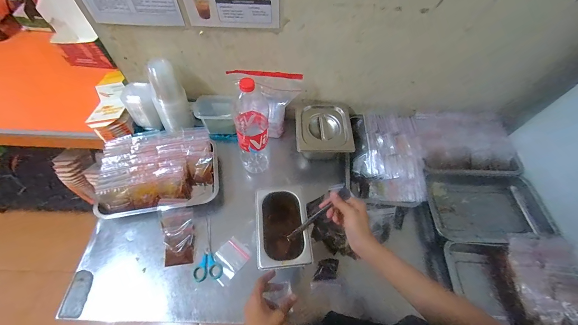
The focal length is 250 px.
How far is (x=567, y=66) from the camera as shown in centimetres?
55.8

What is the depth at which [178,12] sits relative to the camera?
22.36 inches

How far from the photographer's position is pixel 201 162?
0.70m

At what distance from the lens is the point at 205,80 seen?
73.7cm

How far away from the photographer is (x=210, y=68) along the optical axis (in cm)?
70.0

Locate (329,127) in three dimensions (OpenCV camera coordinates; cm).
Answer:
(12.1, -10.4, 74.2)

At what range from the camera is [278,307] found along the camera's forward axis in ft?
1.53

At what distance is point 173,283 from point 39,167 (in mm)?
1465

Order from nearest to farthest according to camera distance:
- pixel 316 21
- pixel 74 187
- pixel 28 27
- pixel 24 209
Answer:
pixel 316 21 < pixel 28 27 < pixel 74 187 < pixel 24 209

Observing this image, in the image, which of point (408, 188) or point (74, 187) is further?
point (74, 187)

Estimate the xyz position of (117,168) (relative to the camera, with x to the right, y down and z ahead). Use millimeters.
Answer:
(-460, 16, 662)

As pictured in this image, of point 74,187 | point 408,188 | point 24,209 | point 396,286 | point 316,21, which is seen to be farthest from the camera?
point 24,209

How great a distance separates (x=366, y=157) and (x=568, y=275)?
0.53 meters

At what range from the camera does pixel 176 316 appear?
0.56m

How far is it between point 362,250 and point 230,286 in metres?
0.33

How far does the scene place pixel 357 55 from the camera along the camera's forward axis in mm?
655

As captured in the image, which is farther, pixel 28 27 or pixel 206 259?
pixel 28 27

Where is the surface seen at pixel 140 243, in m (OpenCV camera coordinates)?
(-0.375, 0.204, 0.625)

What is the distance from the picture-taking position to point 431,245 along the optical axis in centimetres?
66.8

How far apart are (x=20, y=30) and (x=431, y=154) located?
5.477 feet

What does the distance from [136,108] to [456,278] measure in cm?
98.6

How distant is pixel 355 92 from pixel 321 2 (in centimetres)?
28.2
